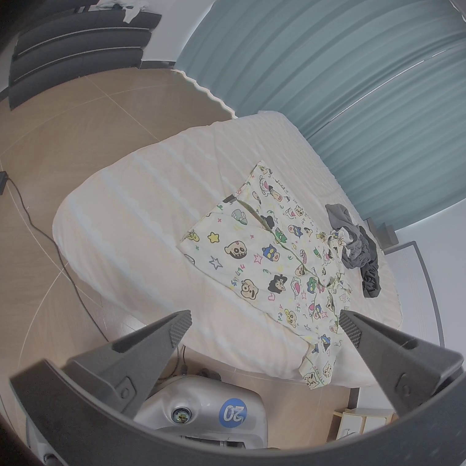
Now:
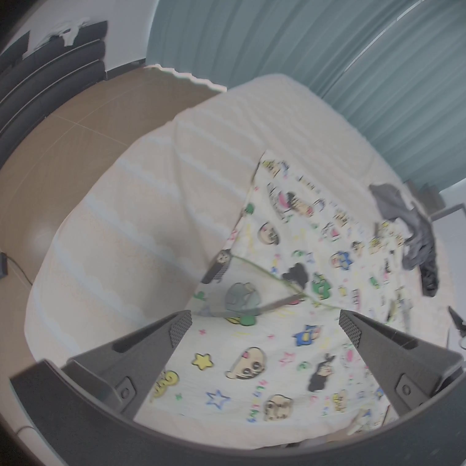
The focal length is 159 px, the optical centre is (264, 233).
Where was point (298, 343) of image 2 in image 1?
[264, 255]
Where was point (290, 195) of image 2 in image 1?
[270, 187]
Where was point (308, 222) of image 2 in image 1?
[278, 203]
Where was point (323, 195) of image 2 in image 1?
[289, 194]
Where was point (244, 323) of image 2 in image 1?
[240, 224]
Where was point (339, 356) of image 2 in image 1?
[289, 281]
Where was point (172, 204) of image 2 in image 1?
[211, 166]
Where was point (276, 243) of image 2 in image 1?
[259, 202]
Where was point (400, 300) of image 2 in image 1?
[339, 280]
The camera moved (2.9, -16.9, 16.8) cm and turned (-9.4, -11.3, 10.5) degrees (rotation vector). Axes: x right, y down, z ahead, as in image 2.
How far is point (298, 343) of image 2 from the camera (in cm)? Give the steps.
In image 1: (264, 255)
Lens distortion: too large to triangulate
Estimated depth ≈ 19.0 cm
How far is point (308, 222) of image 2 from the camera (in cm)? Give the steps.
In image 1: (278, 203)
Lens distortion: small
Without the rotation = (278, 203) rotated by (9.4, 11.3, -10.5) degrees = (303, 168)
Disparity in y = 168 − 222 = -54 px
Pixels from centre = 168 − 233 = -65 px
Depth = (focal length × move down − pixels from centre × move ahead) / disparity = (159 × (-16.9) − (-65) × 16.8) / (-54) = (-2687.1 − (-1092)) / (-54) = -1595.1 / (-54) = 29.5 cm
